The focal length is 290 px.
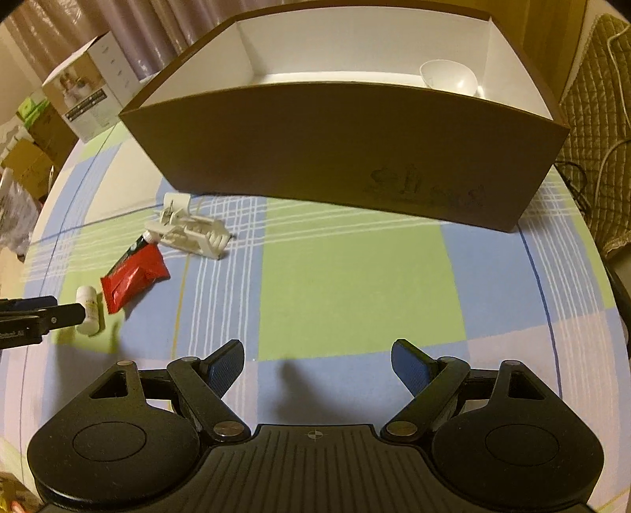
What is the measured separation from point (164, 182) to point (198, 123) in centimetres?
15.5

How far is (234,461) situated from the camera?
0.046 meters

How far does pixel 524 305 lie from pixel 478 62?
30.7 cm

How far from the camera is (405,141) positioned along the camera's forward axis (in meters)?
0.165

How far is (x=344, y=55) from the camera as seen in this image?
319 millimetres

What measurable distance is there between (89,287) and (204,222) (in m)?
0.155

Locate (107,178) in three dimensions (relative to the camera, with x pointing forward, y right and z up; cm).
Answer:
(35.5, -32.1, 14.5)

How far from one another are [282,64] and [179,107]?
0.261 m

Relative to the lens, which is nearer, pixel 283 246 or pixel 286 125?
pixel 286 125

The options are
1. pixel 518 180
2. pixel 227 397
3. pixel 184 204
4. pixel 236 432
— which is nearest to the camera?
pixel 236 432

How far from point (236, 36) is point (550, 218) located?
0.445 m

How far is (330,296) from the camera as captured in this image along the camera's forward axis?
21.7 centimetres

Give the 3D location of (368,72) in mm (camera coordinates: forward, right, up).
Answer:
(335, 73, 277)

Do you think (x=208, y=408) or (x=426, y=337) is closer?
(x=208, y=408)

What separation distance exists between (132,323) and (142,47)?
153.8 centimetres

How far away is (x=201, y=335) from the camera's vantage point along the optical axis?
222 millimetres

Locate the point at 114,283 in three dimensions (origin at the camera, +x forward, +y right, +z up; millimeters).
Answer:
(237, -193, -10)

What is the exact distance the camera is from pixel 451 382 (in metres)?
0.075

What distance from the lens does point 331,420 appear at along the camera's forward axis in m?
0.177

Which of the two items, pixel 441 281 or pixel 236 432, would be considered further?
pixel 441 281

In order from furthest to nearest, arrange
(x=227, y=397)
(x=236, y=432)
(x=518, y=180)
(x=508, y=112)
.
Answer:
(x=227, y=397) > (x=518, y=180) > (x=508, y=112) > (x=236, y=432)

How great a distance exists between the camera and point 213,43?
0.272 m

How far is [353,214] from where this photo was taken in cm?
24.4
